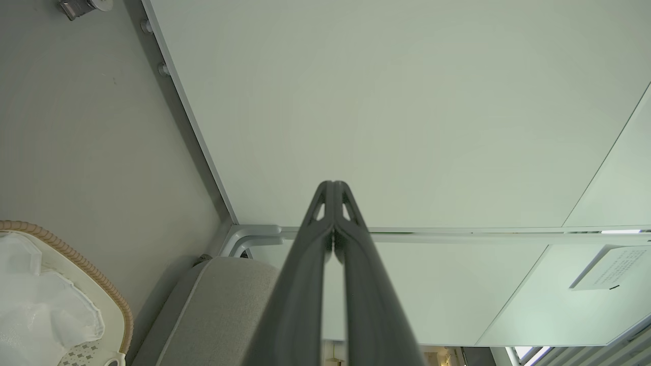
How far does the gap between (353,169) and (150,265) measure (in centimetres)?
57.9

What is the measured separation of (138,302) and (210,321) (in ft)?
0.619

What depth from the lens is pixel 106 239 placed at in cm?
48.3

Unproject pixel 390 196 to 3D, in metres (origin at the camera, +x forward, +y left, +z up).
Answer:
(0.759, -0.196, -0.062)

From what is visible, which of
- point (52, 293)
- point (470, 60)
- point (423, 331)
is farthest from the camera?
point (423, 331)

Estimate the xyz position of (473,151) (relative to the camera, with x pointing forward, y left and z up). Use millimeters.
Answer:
(641, -380, 64)

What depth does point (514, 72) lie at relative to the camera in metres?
0.516

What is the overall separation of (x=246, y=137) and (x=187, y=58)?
0.231m

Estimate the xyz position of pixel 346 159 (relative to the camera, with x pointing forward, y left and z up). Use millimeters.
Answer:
(697, -55, 46)

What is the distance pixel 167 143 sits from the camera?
622 millimetres

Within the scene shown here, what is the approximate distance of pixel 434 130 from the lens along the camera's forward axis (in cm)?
63.0

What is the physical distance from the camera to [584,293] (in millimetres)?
876

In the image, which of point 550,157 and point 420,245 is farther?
point 420,245

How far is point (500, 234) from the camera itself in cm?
77.5

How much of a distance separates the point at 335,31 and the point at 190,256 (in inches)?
29.69

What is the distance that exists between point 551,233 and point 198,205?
1102mm

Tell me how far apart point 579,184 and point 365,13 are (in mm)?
697

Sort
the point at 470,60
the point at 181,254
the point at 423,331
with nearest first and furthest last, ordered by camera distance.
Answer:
the point at 470,60
the point at 181,254
the point at 423,331

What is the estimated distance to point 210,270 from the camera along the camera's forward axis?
66.0 cm

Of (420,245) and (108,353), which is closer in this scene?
(108,353)

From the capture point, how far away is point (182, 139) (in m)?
0.681

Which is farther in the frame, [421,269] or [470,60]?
[421,269]

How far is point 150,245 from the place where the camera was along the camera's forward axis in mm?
606
